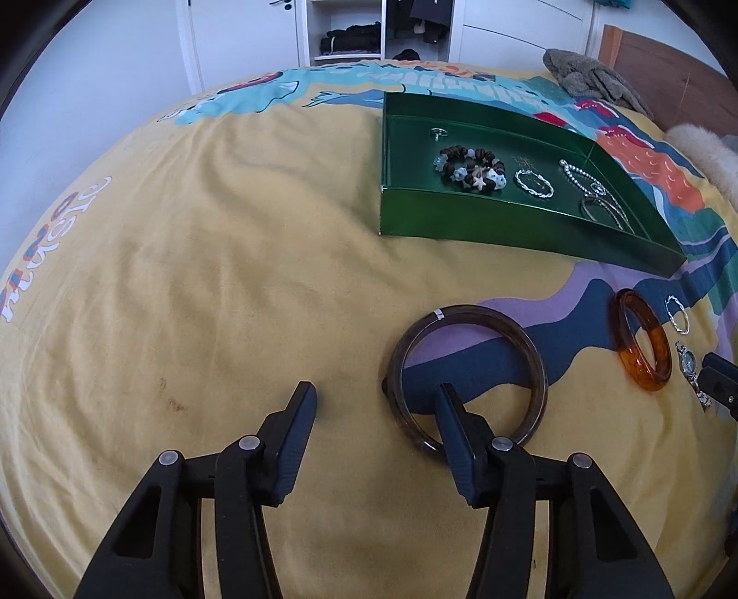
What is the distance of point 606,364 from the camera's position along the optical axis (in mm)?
120

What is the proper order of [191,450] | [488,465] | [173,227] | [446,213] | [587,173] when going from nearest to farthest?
[488,465] → [191,450] → [446,213] → [173,227] → [587,173]

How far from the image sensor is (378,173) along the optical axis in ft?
0.67

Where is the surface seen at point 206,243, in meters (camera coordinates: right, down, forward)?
(-0.114, -0.048, 0.163)

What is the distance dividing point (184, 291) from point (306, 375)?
94 millimetres

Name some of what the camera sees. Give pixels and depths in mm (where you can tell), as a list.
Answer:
- dark brown bangle (466, 378)
- amber bangle (644, 346)
- green tray (508, 231): 155 mm
- beaded bracelet (471, 168)
- silver bracelet (534, 183)
- yellow dinosaur bedspread (208, 277): 149 mm

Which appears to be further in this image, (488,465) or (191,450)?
(191,450)

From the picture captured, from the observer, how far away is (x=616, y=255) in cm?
15.7

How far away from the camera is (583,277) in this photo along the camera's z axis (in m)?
0.15

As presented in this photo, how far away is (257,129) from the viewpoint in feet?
0.86

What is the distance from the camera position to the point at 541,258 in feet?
0.52

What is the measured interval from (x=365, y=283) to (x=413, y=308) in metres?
0.03

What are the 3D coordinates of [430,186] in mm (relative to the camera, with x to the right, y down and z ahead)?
(41, -95, 194)

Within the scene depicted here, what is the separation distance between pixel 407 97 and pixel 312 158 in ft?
0.49

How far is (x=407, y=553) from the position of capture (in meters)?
0.08

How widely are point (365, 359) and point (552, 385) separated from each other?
94mm

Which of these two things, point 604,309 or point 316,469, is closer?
point 316,469

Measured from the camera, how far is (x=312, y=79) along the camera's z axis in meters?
0.44
